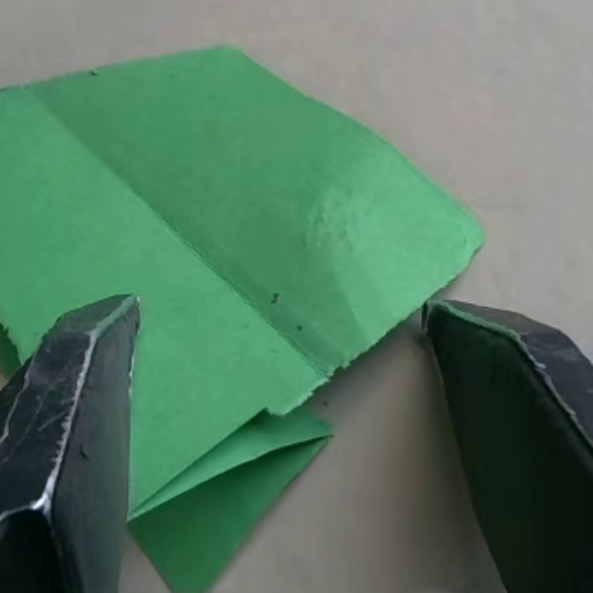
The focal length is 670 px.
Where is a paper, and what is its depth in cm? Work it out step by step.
Location: (182, 182)
Edge pixels: (11, 339), (324, 106)
Apparent size = sqrt((324 - 11)**2 + (339 - 106)**2) = 390 px
Real size ~ 7.2 cm
Depth = focal length * real size / apparent size = 670 * 7.2 / 390 = 12.4 cm
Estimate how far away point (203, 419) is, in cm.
9.8
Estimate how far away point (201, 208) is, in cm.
12.7
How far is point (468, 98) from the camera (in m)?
0.130
